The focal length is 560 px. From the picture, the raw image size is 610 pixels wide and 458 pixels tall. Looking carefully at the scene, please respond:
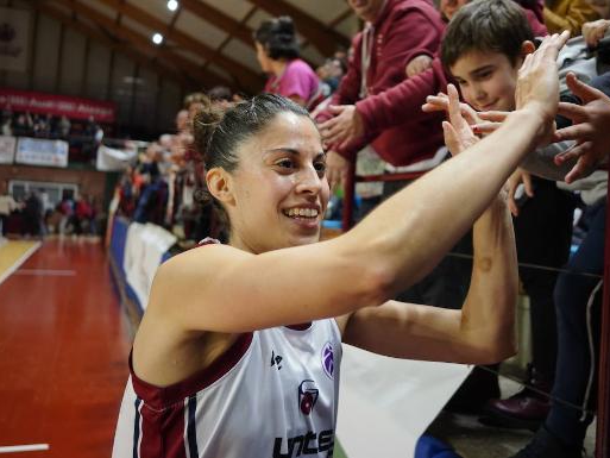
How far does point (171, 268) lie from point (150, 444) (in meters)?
0.36

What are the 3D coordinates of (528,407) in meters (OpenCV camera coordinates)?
(0.69, 0.55, 1.70)

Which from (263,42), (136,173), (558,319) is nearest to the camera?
(558,319)

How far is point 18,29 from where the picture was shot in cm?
1907

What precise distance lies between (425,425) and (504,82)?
3.20 ft

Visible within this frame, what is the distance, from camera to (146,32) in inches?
730

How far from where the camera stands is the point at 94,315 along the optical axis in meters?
5.43

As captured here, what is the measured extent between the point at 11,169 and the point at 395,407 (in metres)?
20.5

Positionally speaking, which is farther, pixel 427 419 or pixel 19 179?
pixel 19 179

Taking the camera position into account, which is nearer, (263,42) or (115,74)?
(263,42)

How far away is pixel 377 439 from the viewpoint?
5.48 feet

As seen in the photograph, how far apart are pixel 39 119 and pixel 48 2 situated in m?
4.24

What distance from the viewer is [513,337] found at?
3.60 feet

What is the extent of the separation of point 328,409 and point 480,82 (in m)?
0.92

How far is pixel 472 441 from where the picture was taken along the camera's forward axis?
1682 mm

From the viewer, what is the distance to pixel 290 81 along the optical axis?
3.14 metres

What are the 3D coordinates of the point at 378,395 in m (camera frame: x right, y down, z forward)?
(0.24, 0.55, 1.82)

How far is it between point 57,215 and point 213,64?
7459mm

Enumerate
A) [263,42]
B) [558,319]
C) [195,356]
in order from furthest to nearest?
[263,42], [558,319], [195,356]

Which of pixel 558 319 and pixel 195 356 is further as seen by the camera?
pixel 558 319

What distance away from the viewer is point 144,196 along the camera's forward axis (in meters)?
7.33

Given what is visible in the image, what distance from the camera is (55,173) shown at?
773 inches

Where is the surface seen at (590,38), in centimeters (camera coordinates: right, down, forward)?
(68, -46, 131)
